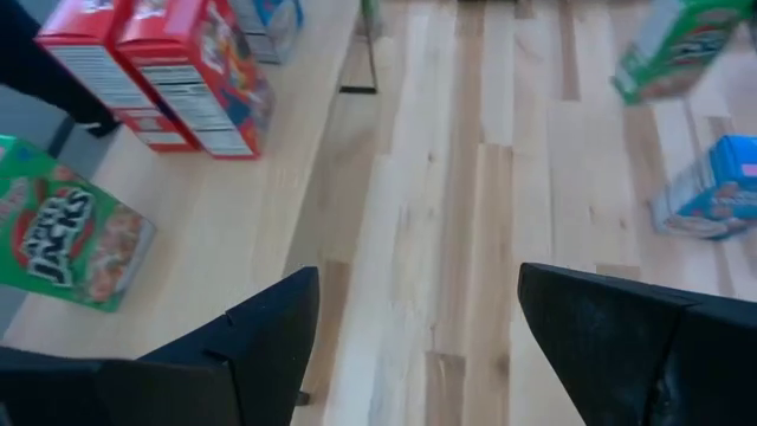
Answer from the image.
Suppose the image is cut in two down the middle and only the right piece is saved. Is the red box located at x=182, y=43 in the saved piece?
no

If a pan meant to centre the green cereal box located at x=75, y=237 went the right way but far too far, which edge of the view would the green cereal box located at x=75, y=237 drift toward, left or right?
right

